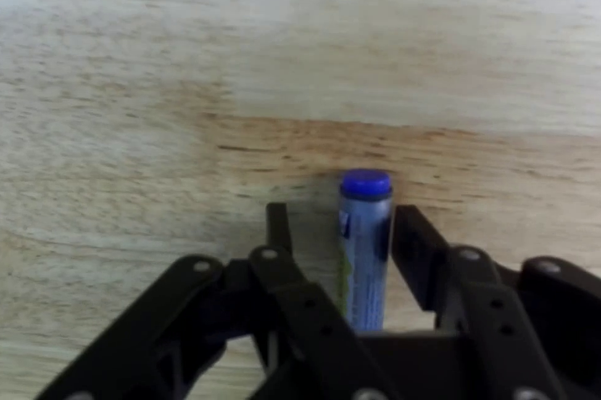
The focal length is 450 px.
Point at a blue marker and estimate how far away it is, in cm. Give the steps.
Pixel: (365, 189)
Edges: (342, 249), (387, 251)
Apparent span = √((387 − 342)² + (251 − 249)²) = 45 px
True span ≈ 1.7 cm
Depth = focal length × true span / apparent span = 450 × 1.7 / 45 = 17.0 cm
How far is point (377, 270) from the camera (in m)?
0.167
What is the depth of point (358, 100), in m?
0.164
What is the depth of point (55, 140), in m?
0.174
